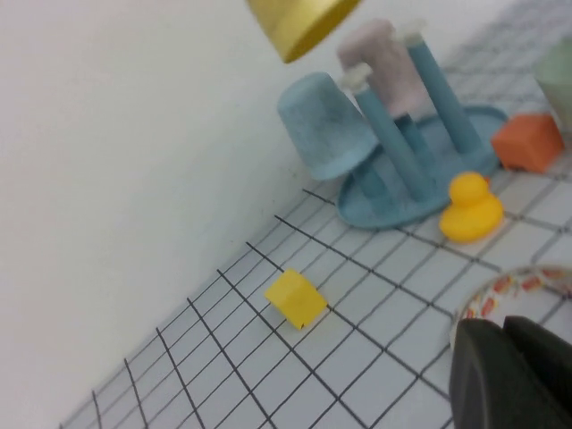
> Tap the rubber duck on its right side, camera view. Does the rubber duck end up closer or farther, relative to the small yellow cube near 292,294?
Closer
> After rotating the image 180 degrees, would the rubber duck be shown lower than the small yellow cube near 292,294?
Yes
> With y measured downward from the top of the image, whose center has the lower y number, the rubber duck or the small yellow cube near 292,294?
The rubber duck
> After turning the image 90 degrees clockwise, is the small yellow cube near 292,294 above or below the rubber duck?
Above
